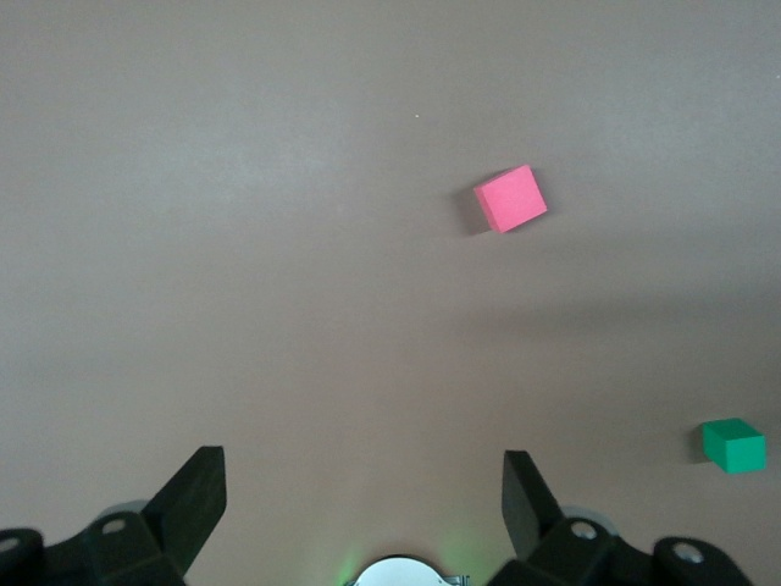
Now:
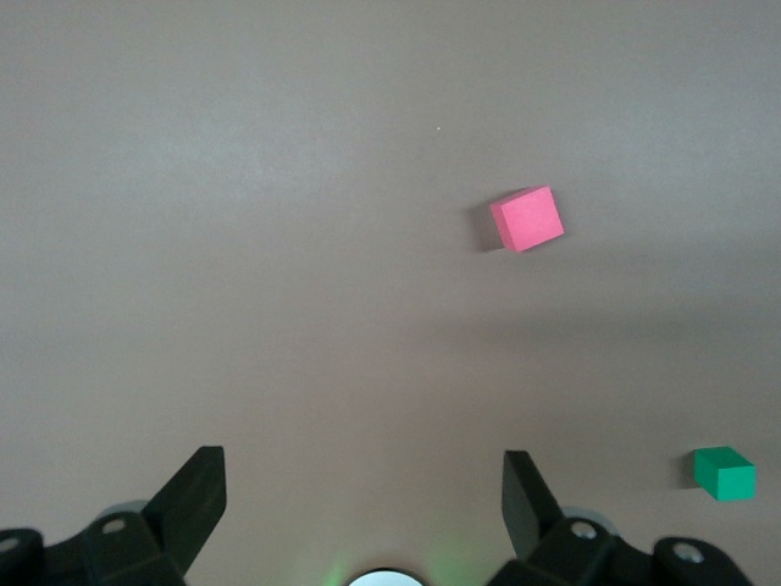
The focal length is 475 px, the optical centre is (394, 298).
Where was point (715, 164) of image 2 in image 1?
[702, 130]
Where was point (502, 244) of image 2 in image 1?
[488, 227]
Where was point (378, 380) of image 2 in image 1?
[376, 369]
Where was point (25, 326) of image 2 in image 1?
[37, 336]
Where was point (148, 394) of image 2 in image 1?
[156, 396]
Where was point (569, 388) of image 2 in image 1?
[568, 367]
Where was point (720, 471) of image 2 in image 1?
[728, 444]
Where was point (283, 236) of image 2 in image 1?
[273, 233]
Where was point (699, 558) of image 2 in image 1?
on the gripper
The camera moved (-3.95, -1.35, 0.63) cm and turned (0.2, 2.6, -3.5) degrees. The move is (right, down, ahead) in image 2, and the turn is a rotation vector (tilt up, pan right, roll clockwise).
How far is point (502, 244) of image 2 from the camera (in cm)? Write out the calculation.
Same point in image 1: (488, 227)
Lens distortion: small
Without the rotation = (488, 227) rotated by (-0.2, -2.6, 3.5) degrees = (470, 234)
Shift in x = 470 - 502 = -32 px
Pixels from centre = 470 - 394 = 76 px
Depth = (focal length × move right - pixels from centre × move ahead) / shift = (475 × (-3.95) - 76 × 0.63) / (-32) = (-1876.25 - 47.88) / (-32) = -1924.13 / (-32) = 60.1 cm
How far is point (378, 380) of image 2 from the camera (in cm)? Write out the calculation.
Same point in image 1: (376, 369)
Lens distortion: small
Without the rotation = (376, 369) rotated by (-0.2, -2.6, 3.5) degrees = (350, 369)
Shift in x = 350 - 378 = -28 px
Pixels from centre = 350 - 394 = -44 px
Depth = (focal length × move right - pixels from centre × move ahead) / shift = (475 × (-3.95) - (-44) × 0.63) / (-28) = (-1876.25 - (-27.72)) / (-28) = -1848.53 / (-28) = 66.0 cm
